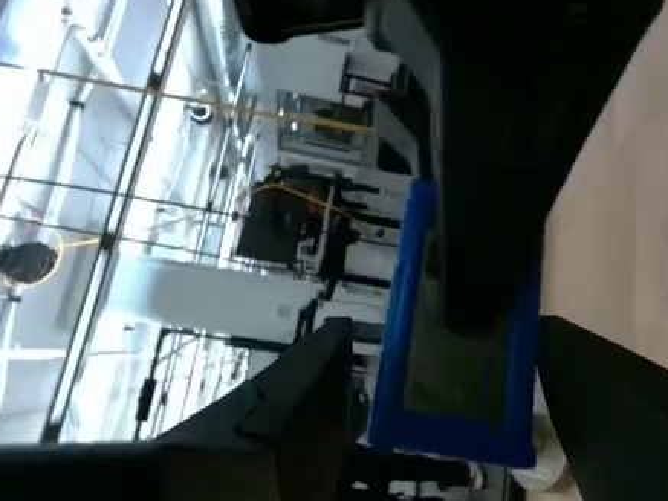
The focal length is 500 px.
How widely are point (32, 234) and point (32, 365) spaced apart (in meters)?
1.053

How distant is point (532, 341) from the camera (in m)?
0.103

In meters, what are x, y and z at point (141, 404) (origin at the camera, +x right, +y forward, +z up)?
(-1.546, 4.240, -1.250)

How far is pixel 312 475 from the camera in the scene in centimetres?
7.7

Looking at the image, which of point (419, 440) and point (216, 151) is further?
point (216, 151)

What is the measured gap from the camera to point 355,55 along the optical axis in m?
5.369

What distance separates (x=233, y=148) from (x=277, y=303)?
1.829 m

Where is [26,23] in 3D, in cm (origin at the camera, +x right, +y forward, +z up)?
(-207.0, 360.9, 154.6)

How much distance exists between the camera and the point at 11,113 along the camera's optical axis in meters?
3.709

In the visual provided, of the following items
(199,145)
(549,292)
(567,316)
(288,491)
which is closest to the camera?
(288,491)

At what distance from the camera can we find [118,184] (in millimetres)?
4654

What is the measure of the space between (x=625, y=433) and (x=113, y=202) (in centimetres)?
495.1

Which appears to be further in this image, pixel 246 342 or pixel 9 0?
pixel 246 342

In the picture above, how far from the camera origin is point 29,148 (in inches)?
156.66

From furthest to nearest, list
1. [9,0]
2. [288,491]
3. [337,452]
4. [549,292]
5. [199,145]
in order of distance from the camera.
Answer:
[199,145] > [9,0] > [549,292] > [337,452] > [288,491]

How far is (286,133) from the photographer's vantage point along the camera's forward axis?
5.264 meters

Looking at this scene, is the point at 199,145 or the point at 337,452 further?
the point at 199,145

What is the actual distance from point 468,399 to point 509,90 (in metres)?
0.067

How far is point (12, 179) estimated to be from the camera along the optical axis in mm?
3873

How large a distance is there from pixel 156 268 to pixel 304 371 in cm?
464.5

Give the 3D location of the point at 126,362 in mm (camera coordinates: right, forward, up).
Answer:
(-1754, 4469, -960)

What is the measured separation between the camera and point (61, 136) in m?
4.241

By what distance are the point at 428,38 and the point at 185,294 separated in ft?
14.861
